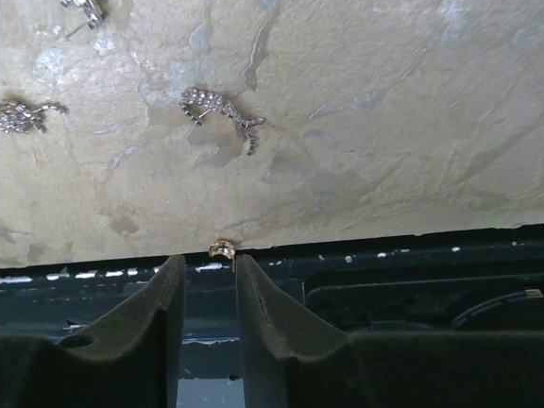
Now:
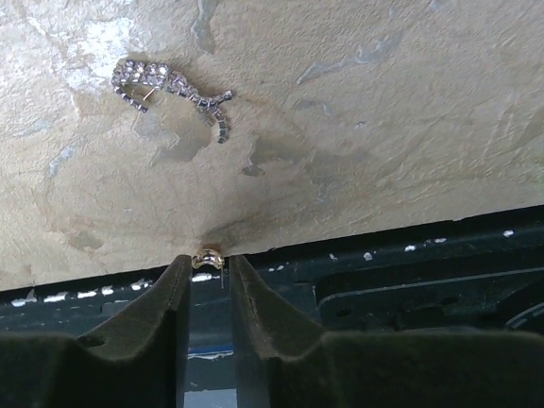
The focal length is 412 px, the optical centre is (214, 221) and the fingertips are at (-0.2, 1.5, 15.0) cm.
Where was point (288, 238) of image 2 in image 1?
[288, 238]
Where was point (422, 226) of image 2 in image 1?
[392, 237]
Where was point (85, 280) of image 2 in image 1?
[115, 261]
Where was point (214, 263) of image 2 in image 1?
[227, 254]
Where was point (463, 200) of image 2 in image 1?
[423, 219]
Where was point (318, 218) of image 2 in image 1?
[313, 223]
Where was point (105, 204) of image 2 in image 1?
[149, 195]
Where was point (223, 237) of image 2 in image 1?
[236, 232]
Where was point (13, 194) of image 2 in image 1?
[78, 179]
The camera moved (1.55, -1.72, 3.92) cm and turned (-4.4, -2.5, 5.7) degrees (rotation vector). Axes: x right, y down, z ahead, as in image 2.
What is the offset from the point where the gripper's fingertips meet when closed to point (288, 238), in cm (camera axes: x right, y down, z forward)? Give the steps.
In image 1: (288, 238)
Lens distortion: small
Corrected for the turn = (288, 238) rotated by (4.4, 2.5, -5.7) degrees = (306, 198)
Disparity in y = 198 - 238 = -40 px
Pixels from centre = 198 - 221 = -23 px
Depth = (focal length * move down - pixels from centre * move ahead) / disparity = (412 * (-1.72) - (-23) * 3.92) / (-40) = (-708.64 - (-90.16)) / (-40) = -618.48 / (-40) = 15.5 cm
Right of the camera = (x - centre x) * depth / focal length = (288 - 214) * 15.5 / 412 = 2.8 cm
Down from the camera = (y - centre y) * depth / focal length = (238 - 221) * 15.5 / 412 = 0.6 cm
From the fingertips = (right, down, depth) - fingertips = (2.8, 0.6, 15.5) - (-0.2, 1.5, 15.0) = (3.0, -0.9, 0.5) cm
Between the fingers? maybe
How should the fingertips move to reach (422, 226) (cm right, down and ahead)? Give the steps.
In image 1: (392, 237)
Lens distortion: small
Corrected for the turn = (392, 237) rotated by (4.4, 2.5, -5.7) degrees = (413, 186)
Disparity in y = 186 - 226 = -40 px
Pixels from centre = 186 - 221 = -35 px
Depth = (focal length * move down - pixels from centre * move ahead) / disparity = (412 * (-1.72) - (-35) * 3.92) / (-40) = (-708.64 - (-137.2)) / (-40) = -571.44 / (-40) = 14.3 cm
Right of the camera = (x - centre x) * depth / focal length = (422 - 214) * 14.3 / 412 = 7.2 cm
Down from the camera = (y - centre y) * depth / focal length = (226 - 221) * 14.3 / 412 = 0.2 cm
From the fingertips = (right, down, depth) - fingertips = (7.2, 0.2, 14.3) - (-0.2, 1.5, 15.0) = (7.4, -1.3, -0.7) cm
Between the fingers? no
